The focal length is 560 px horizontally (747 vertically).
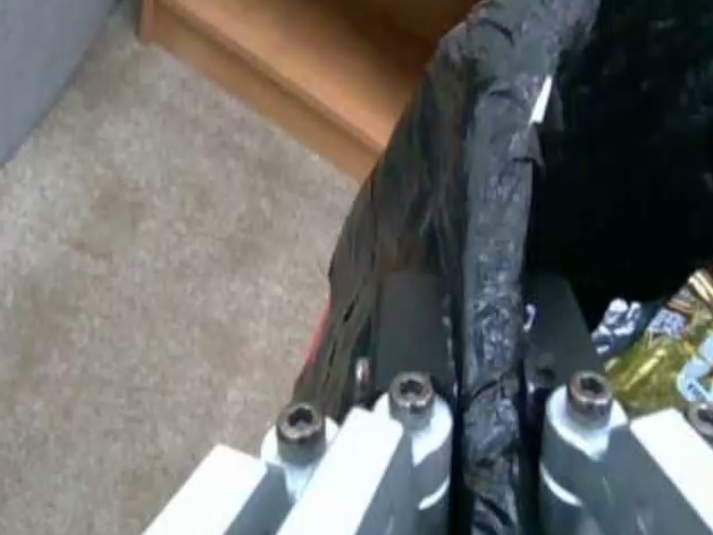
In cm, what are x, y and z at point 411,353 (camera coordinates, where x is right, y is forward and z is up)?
(1.0, 9.6, -1.1)

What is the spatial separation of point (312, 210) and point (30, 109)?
1.015 feet

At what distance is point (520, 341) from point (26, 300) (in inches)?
20.80

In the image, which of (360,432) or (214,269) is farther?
(214,269)

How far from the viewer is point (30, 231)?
0.552 meters

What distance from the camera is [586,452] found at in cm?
7.8

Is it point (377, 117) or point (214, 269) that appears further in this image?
point (377, 117)

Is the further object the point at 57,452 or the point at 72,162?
the point at 72,162

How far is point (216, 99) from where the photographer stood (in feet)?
2.470

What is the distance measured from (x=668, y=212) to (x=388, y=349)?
182mm

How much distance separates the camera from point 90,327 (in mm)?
529

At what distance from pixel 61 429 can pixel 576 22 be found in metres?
0.477

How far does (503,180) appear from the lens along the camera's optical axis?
101mm

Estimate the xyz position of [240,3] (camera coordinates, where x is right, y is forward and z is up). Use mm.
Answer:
(-155, 772, 269)

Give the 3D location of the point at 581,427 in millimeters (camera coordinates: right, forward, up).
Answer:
(34, 81, -18)

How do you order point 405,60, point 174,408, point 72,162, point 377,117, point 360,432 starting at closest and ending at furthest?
point 360,432 → point 174,408 → point 72,162 → point 377,117 → point 405,60

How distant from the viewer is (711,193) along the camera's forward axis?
21.5 cm

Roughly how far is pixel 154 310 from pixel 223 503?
51.9 cm

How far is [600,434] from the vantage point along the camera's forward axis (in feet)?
0.262

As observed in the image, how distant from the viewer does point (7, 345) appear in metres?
0.492

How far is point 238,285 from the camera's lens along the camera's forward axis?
0.620 metres

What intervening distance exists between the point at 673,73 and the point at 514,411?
144 mm

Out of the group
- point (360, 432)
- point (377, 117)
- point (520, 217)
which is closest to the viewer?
point (360, 432)
